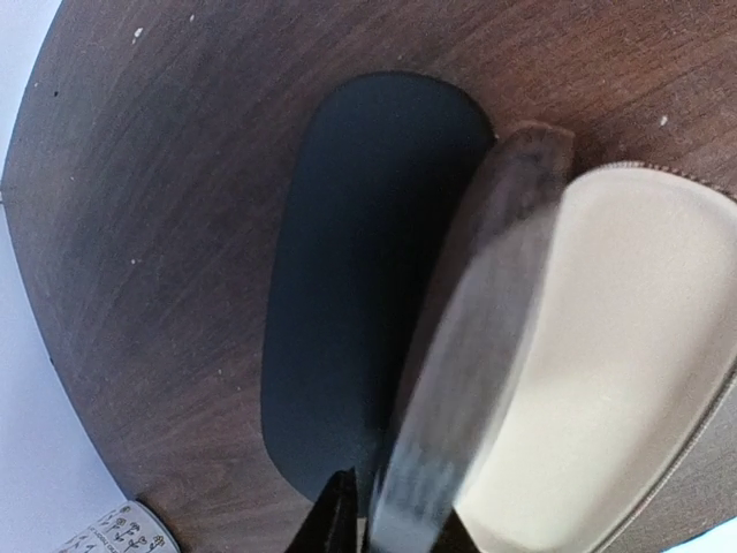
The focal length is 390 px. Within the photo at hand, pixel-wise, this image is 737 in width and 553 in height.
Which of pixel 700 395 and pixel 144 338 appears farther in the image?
pixel 144 338

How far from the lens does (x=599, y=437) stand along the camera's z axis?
108 millimetres

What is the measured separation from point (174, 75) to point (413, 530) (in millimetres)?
217

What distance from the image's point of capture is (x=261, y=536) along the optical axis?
22.0 cm

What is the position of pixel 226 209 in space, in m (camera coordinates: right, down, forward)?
(-0.069, -0.036, 0.164)

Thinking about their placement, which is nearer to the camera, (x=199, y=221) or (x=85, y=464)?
(x=199, y=221)

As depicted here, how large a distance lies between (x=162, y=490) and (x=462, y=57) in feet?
1.203

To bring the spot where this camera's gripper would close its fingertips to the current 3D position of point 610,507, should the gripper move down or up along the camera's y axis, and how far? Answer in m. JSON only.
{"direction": "down", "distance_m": 0.029}

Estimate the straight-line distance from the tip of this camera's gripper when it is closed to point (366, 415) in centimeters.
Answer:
4.6

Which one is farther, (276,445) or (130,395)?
(130,395)

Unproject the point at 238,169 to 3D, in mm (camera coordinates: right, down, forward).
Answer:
(-61, -51, 156)

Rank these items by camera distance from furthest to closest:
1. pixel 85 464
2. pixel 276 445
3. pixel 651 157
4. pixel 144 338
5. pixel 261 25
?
pixel 85 464, pixel 144 338, pixel 276 445, pixel 261 25, pixel 651 157

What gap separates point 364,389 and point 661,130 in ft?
0.440

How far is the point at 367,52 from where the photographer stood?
12.2cm

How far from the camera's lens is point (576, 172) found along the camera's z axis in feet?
0.344

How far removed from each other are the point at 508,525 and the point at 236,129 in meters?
0.199

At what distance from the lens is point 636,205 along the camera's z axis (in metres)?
0.094

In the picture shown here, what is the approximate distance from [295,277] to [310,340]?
2.5 centimetres

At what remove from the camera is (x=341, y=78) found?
0.129 meters

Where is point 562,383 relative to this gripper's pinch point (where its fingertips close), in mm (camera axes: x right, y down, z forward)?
(56, -23, 17)

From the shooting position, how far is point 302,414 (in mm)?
153

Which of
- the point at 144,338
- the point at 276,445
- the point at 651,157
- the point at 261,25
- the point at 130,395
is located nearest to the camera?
the point at 651,157

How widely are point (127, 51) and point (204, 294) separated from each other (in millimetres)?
165

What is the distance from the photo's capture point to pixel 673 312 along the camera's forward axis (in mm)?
93

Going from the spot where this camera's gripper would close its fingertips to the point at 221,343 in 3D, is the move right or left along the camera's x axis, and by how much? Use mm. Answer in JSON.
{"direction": "left", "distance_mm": 81}

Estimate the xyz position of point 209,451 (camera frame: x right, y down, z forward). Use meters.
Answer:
(-0.108, 0.104, 0.216)

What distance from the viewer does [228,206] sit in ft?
0.535
